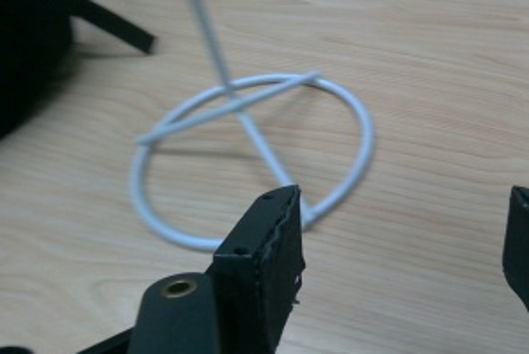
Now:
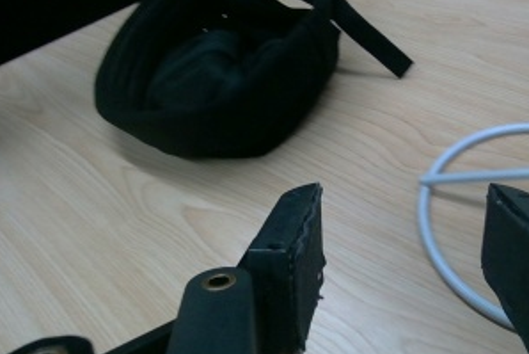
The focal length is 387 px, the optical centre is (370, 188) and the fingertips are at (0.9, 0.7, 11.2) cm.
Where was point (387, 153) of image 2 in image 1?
[119, 125]
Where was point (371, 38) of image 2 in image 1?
[104, 17]
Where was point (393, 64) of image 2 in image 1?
[138, 42]
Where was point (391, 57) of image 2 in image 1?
[131, 35]
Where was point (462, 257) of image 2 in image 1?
[170, 200]
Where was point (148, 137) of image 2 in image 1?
out of view
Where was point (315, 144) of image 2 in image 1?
[45, 129]
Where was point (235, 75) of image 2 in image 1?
out of view
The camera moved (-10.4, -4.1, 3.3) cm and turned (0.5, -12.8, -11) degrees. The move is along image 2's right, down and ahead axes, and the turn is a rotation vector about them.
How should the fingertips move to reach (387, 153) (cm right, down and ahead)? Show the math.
Match in image 1: (119, 125)
Lens distortion: small
Without the rotation = (119, 125) rotated by (-0.5, 12.8, 11) degrees = (242, 101)
Disparity in x = 242 - 387 = -145 px
Pixels from centre = 242 - 370 = -128 px
Depth = (focal length * move right - pixels from centre * move ahead) / disparity = (387 * (-10.4) - (-128) * 3.3) / (-145) = (-4024.8 - (-422.4)) / (-145) = -3602.4 / (-145) = 24.8 cm
Right of the camera = (x - centre x) * depth / focal length = (387 - 370) * 24.8 / 387 = 1.1 cm
Down from the camera = (y - centre y) * depth / focal length = (153 - 188) * 24.8 / 387 = -2.2 cm
From the fingertips = (right, down, depth) - fingertips = (1.1, -2.2, 24.8) - (0.9, 0.7, 11.2) = (0.2, -2.9, 13.6) cm
Would the fingertips close on that exact spot? no
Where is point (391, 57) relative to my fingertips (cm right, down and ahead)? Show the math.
Match in image 1: (131, 35)
Lens distortion: small
Without the rotation = (131, 35) rotated by (-0.5, 12.8, 11) degrees = (266, 22)
Disparity in x = 266 - 391 = -125 px
Pixels from centre = 266 - 370 = -104 px
Depth = (focal length * move right - pixels from centre * move ahead) / disparity = (387 * (-10.4) - (-104) * 3.3) / (-125) = (-4024.8 - (-343.2)) / (-125) = -3681.6 / (-125) = 29.5 cm
Right of the camera = (x - centre x) * depth / focal length = (391 - 370) * 29.5 / 387 = 1.6 cm
Down from the camera = (y - centre y) * depth / focal length = (57 - 188) * 29.5 / 387 = -10.0 cm
From the fingertips = (right, down, depth) - fingertips = (1.6, -10.0, 29.5) - (0.9, 0.7, 11.2) = (0.7, -10.7, 18.3) cm
Would the fingertips close on that exact spot? no
